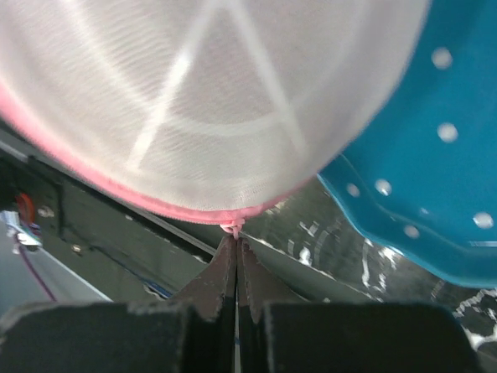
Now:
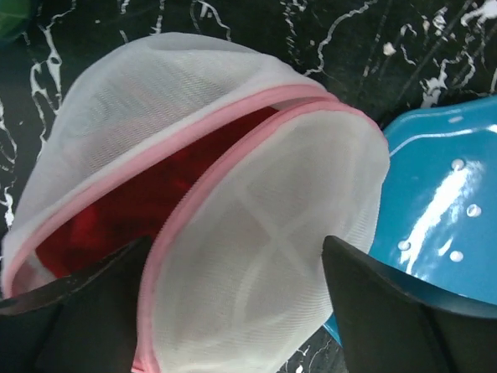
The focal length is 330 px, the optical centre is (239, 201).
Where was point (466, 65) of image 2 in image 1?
out of view
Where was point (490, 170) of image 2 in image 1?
out of view
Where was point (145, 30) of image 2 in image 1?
out of view
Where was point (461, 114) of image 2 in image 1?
out of view
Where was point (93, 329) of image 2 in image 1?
on the gripper
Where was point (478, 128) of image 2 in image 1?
out of view
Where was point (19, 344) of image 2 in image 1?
on the gripper
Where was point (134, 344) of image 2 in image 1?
on the gripper
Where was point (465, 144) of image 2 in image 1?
out of view
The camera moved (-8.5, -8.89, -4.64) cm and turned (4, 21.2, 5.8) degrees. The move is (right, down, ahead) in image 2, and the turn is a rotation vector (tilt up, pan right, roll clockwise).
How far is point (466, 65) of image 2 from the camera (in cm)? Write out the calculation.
Same point in image 1: out of view, so can't triangulate
Estimated depth ≈ 19.4 cm
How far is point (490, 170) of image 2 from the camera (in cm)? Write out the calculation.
Same point in image 1: out of view, so can't triangulate
Estimated depth ≈ 19.7 cm
